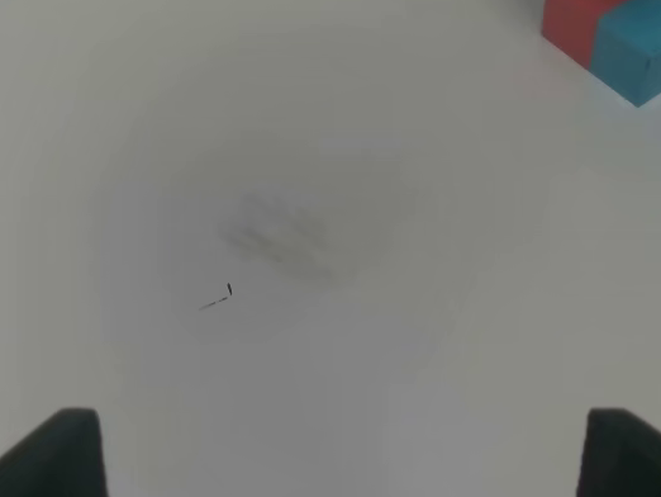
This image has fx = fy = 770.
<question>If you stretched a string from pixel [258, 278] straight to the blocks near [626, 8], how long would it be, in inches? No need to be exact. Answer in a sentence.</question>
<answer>Going straight from pixel [258, 278] to the blocks near [626, 8] covers 9 in.</answer>
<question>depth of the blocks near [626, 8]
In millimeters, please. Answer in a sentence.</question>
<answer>The depth of the blocks near [626, 8] is 383 mm.</answer>
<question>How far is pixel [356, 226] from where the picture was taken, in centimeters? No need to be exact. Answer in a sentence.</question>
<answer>The range from the camera to pixel [356, 226] is 38 cm.</answer>
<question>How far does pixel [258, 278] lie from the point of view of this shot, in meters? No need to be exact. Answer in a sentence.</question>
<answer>The camera sees pixel [258, 278] at a depth of 0.37 m.</answer>
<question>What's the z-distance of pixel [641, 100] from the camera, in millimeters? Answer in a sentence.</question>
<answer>The distance between the lens and pixel [641, 100] is 384 mm.</answer>
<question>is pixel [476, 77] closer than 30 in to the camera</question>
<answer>Yes</answer>
